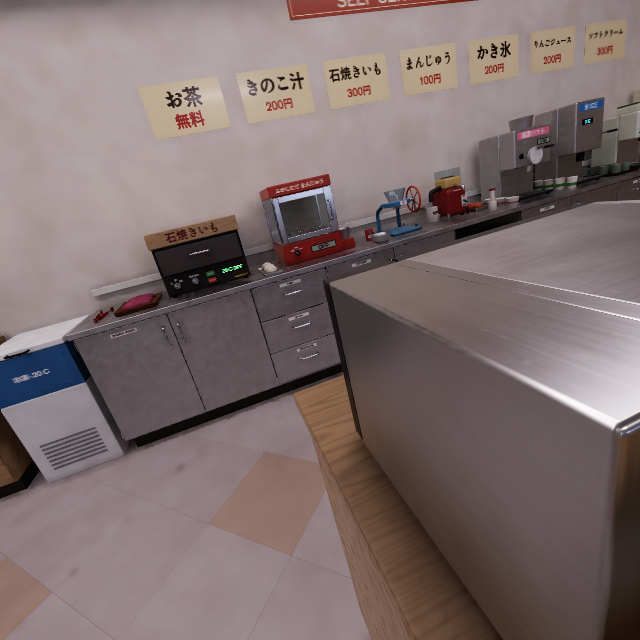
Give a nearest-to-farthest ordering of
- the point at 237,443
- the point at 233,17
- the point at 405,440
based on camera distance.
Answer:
the point at 405,440 → the point at 237,443 → the point at 233,17

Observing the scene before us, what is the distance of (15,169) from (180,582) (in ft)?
7.927

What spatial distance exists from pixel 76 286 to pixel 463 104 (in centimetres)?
327.1

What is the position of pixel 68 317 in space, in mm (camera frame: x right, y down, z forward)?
(-1729, -17, 2306)

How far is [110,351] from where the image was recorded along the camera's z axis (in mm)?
1906

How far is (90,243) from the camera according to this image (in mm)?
2229

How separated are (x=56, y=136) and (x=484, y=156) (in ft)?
10.121

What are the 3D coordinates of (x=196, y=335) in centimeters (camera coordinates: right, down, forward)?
(-74.8, 9.4, 203.1)

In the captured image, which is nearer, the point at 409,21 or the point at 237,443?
the point at 237,443

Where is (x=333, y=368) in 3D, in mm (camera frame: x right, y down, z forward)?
(100, 357, 2472)

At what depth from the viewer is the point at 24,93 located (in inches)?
76.10

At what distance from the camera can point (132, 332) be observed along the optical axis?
1.915 meters

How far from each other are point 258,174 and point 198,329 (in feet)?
4.002

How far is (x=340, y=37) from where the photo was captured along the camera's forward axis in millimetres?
2357

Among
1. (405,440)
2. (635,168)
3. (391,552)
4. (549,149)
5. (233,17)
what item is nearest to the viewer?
(405,440)

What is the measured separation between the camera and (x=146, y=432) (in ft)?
6.881

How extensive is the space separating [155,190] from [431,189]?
2.178m

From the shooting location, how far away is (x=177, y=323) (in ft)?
6.381

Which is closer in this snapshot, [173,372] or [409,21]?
[173,372]

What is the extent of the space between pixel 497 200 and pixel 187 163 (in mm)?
2336

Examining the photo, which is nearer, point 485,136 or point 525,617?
point 525,617

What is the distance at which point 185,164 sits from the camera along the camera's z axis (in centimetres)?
227.5

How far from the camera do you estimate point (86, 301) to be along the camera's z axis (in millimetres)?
2313
